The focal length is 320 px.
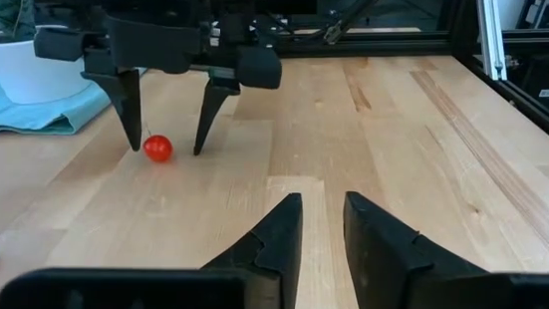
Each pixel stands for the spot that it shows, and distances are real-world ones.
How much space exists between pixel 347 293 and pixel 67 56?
10.20 inches

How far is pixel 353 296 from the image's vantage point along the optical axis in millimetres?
181

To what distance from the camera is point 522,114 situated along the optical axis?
13.44 inches

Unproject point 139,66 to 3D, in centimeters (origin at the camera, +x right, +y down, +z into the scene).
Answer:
(-8.9, -5.9, 22.0)

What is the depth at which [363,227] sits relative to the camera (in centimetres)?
8.0

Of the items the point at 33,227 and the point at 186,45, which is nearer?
the point at 186,45

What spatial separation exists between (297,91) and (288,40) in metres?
0.15

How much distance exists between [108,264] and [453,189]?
25.5 centimetres

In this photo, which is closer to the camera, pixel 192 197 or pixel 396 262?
pixel 396 262

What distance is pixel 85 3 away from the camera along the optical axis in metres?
0.21

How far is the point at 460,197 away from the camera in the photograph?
0.24 meters

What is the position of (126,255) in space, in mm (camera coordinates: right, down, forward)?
(-97, 66, 217)

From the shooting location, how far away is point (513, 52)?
0.49 metres

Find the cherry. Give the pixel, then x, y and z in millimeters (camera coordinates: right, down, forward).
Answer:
[157,149], at (-103, -5, 292)

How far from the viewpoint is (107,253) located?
8.63 inches

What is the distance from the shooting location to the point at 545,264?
188 mm

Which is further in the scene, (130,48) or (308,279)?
(130,48)

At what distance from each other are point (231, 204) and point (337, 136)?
13.3cm
